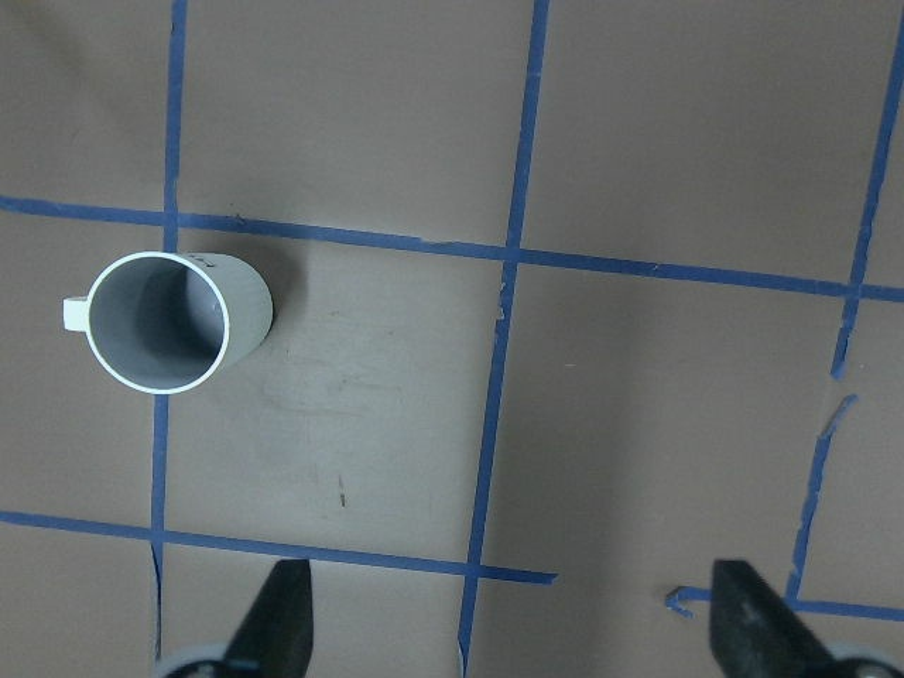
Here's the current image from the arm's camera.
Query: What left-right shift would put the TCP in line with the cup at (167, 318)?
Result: I'd say 218 mm left.
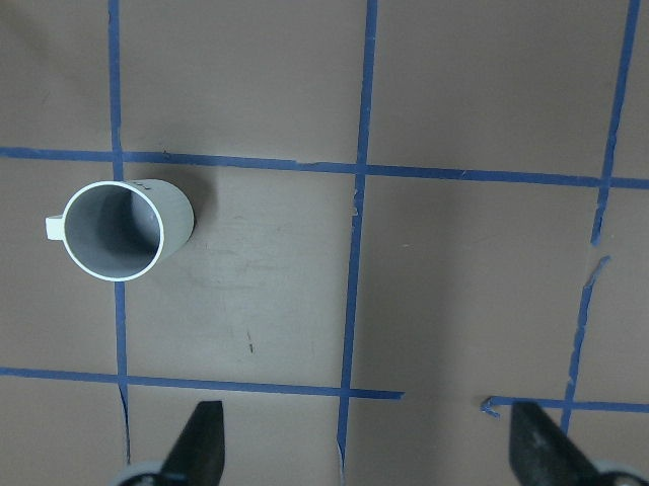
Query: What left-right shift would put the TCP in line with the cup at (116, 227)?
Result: I'd say 221 mm left.
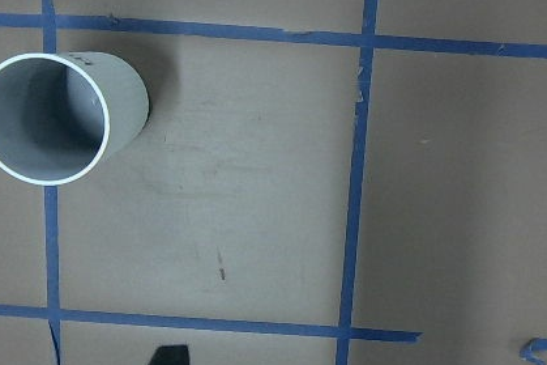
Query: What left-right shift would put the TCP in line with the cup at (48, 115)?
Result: I'd say 221 mm left.
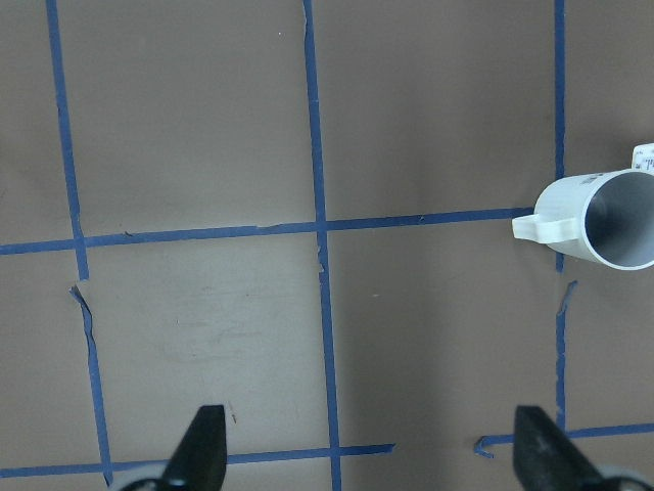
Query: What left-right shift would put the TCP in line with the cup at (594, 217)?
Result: I'd say 251 mm right.
